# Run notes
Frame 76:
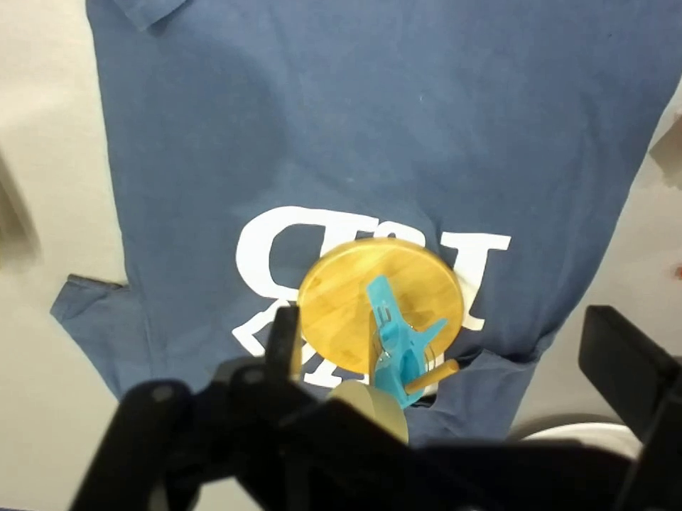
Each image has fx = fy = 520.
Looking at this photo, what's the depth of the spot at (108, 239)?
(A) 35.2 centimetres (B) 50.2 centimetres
(B) 50.2 centimetres
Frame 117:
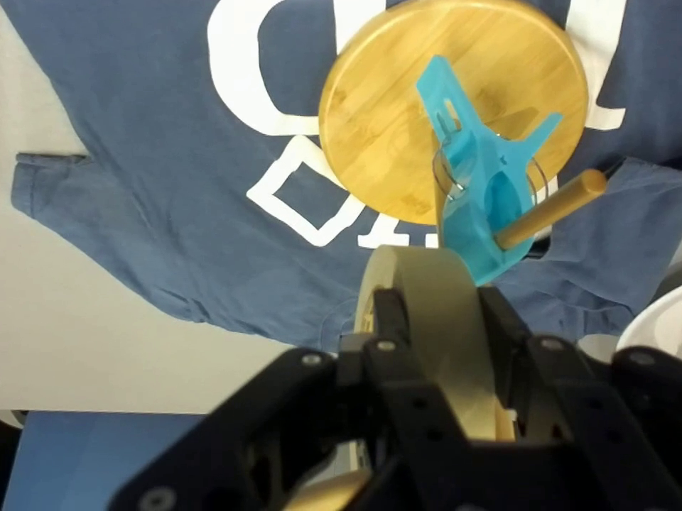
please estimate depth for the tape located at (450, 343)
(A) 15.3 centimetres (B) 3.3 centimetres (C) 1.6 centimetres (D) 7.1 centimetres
(A) 15.3 centimetres
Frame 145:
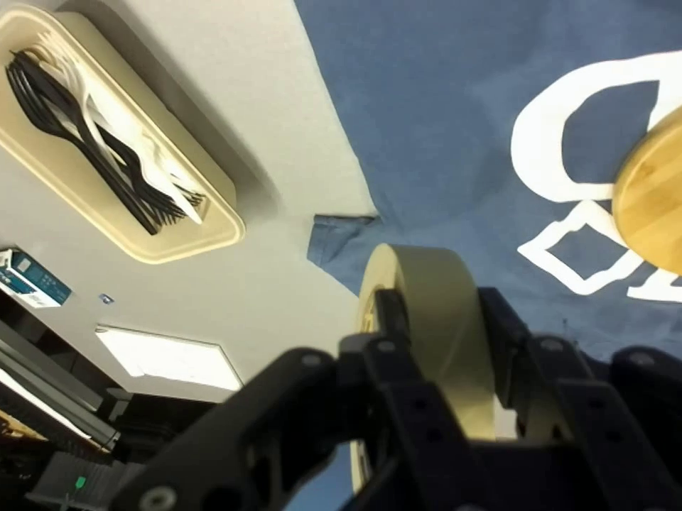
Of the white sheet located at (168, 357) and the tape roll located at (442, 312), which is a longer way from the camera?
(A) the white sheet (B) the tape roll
(A) the white sheet
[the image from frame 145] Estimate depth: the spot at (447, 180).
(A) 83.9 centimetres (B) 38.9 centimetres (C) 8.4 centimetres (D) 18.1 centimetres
(B) 38.9 centimetres
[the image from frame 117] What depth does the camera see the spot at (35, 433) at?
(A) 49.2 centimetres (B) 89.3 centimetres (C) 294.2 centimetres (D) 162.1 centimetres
(B) 89.3 centimetres
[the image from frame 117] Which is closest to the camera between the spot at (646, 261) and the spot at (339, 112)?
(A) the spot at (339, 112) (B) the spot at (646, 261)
(A) the spot at (339, 112)
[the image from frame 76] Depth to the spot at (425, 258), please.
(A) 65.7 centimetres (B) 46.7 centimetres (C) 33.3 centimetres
(B) 46.7 centimetres
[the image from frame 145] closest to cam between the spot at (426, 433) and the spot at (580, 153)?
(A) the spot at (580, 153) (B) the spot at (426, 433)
(B) the spot at (426, 433)
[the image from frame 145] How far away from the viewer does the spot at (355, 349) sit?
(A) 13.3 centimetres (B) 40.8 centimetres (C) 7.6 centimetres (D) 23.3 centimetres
(A) 13.3 centimetres
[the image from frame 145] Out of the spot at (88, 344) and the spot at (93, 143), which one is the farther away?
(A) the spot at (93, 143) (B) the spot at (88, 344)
(B) the spot at (88, 344)
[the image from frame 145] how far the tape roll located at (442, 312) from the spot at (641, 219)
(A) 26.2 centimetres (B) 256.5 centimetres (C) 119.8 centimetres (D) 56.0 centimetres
(A) 26.2 centimetres
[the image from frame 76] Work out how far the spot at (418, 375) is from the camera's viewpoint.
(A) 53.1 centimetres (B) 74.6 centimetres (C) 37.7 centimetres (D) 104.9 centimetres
(C) 37.7 centimetres
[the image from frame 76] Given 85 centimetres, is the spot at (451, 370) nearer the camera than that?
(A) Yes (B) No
(A) Yes
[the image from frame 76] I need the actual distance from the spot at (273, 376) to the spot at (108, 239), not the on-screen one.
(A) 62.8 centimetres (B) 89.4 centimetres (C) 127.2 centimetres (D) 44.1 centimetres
(D) 44.1 centimetres
